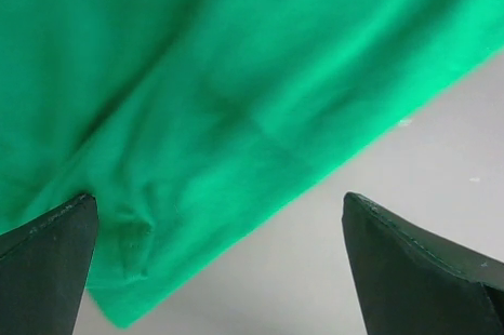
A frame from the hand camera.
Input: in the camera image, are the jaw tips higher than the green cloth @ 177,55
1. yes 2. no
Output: 2
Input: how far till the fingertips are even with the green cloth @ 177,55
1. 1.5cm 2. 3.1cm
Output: 2
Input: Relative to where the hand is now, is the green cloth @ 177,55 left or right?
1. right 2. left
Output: 2
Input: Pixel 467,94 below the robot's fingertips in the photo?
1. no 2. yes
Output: 1
